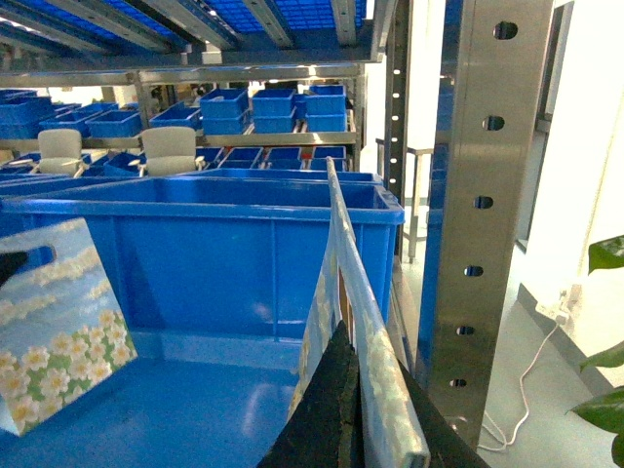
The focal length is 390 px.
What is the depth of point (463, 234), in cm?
26.0
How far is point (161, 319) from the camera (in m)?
0.482
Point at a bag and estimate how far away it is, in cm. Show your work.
Location: (58, 332)
Opposite edges: (68, 219), (68, 403)
Size in the image = 403 - 219 = 184 px
Physical size ≈ 17.1 cm
Depth = focal length * physical size / size in the image = 390 * 17.1 / 184 = 36.2 cm
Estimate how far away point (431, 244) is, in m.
0.294
